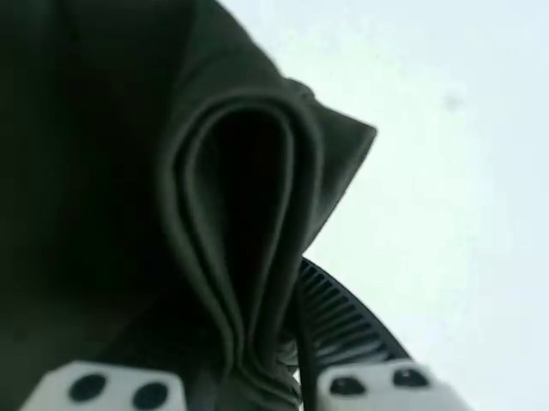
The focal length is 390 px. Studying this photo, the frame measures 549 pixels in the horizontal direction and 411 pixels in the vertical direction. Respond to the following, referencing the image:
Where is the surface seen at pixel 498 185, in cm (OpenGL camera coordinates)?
(11.5, 1.1, -20.7)

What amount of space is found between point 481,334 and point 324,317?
14.1cm

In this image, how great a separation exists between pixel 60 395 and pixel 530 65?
25.9cm

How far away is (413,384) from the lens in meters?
0.075

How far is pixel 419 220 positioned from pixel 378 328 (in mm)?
109

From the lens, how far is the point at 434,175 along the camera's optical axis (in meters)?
0.195

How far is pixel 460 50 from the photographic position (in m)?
0.203

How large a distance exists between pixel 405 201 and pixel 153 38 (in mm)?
132

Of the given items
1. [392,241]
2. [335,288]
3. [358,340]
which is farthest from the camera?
[392,241]

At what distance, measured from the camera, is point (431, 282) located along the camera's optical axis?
0.630 feet

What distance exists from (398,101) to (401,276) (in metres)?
0.086

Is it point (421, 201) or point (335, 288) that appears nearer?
point (335, 288)

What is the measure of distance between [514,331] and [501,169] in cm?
8.7

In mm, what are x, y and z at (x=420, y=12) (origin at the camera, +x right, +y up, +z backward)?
(69, 98, -197)

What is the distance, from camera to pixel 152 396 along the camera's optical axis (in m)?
0.073

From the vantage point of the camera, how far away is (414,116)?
0.193m

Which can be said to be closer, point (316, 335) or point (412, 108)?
point (316, 335)

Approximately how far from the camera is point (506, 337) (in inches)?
8.06

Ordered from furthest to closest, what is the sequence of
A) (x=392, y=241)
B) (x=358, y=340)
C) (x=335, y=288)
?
(x=392, y=241) > (x=335, y=288) > (x=358, y=340)

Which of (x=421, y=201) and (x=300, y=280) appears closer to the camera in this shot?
(x=300, y=280)

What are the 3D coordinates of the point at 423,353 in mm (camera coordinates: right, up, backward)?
(68, -72, -189)

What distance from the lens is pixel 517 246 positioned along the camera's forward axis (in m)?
0.210

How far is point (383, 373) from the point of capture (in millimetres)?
78
